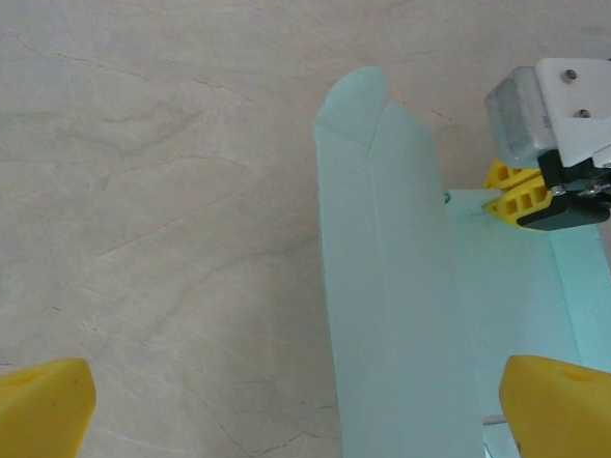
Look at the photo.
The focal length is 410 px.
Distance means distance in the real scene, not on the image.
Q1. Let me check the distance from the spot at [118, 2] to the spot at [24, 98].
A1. My estimate is 4.2 inches.

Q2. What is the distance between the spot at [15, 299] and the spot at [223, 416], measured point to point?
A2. approx 6.0 inches

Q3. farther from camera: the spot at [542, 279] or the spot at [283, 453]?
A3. I think the spot at [542, 279].

